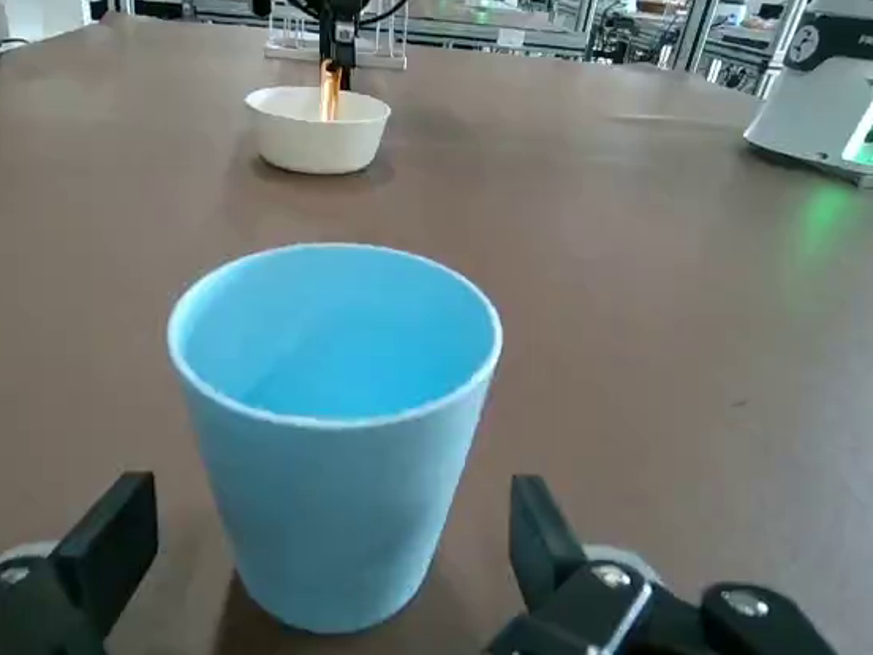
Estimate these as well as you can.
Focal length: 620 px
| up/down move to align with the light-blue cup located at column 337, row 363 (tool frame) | 2.4 centimetres up. |
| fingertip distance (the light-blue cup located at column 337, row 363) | 3.7 centimetres. |
